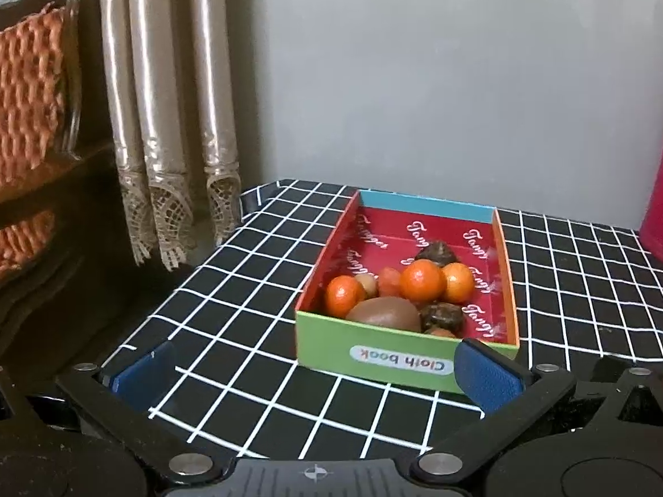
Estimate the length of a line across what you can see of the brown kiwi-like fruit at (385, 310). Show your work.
Physical size: about 5.4 cm
Edge pixels: (354, 306), (419, 316)
Size in pixels = sqrt((419 - 354)^2 + (316 - 306)^2) = 66 px
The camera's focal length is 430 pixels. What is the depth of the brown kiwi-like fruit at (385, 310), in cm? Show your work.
Depth = focal length * physical size / size in pixels = 430 * 5.4 / 66 = 35.2 cm
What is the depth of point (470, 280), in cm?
39.2
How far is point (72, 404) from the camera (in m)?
0.075
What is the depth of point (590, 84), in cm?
50.1
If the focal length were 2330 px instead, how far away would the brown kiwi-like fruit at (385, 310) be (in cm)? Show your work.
Depth = focal length * physical size / size in pixels = 2330 * 5.4 / 66 = 190.6 cm
